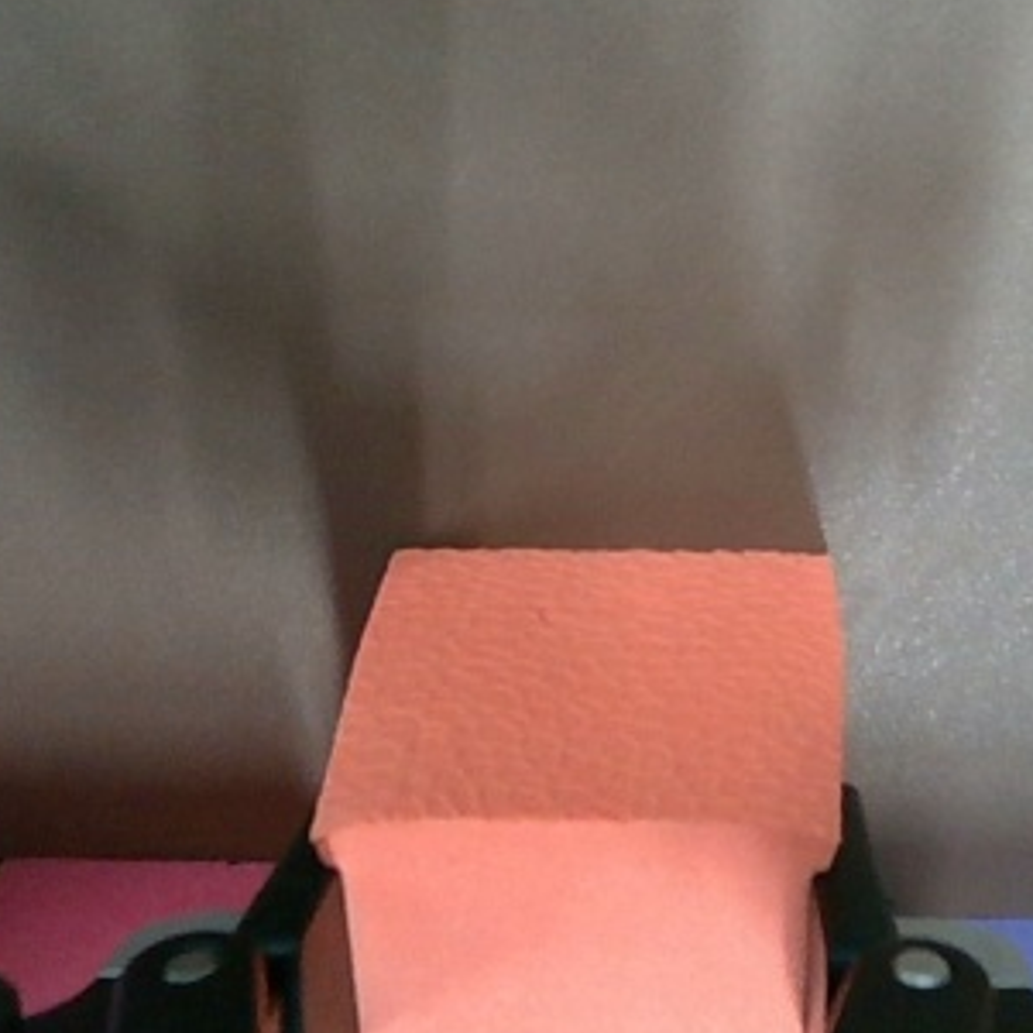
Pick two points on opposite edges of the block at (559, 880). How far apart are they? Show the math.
Real size ≈ 4.7 cm
Edge pixels: (344, 880), (808, 880)
Apparent size = 808 - 344 = 464 px
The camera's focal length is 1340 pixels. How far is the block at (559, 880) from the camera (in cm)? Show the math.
Depth = focal length * real size / apparent size = 1340 * 4.7 / 464 = 13.6 cm
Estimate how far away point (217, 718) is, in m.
0.196
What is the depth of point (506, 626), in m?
0.162
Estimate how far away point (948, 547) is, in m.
0.182
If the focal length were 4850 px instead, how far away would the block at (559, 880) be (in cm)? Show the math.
Depth = focal length * real size / apparent size = 4850 * 4.7 / 464 = 49.1 cm
